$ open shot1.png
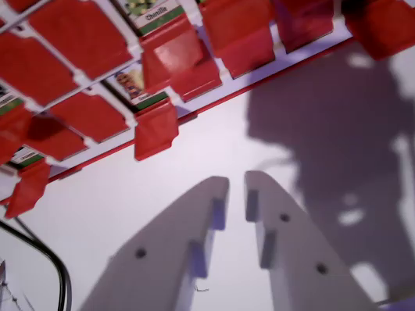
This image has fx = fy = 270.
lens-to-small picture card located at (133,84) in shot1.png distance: 6.0 inches
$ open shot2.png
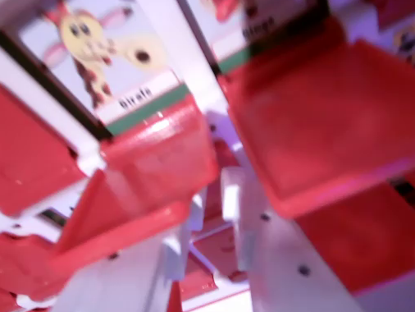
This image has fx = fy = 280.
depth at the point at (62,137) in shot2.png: 2.5 inches
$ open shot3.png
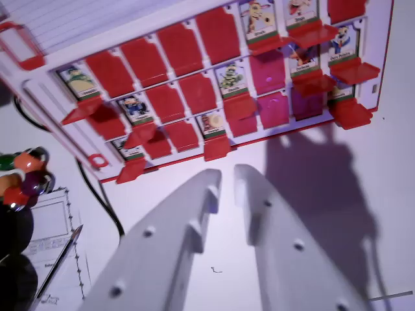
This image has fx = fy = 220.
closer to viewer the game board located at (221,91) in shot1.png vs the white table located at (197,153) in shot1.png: the game board
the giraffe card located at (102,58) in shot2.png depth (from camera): 2.3 inches
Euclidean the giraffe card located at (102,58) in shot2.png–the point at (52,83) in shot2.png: 0.5 inches
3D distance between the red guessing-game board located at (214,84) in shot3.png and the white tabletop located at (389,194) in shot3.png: 7.9 inches
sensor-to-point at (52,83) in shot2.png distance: 2.3 inches
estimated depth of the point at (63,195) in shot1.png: 8.2 inches
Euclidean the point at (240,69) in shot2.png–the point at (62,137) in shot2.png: 1.7 inches
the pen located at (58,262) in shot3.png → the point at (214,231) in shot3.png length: 7.7 inches
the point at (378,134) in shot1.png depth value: 6.4 inches
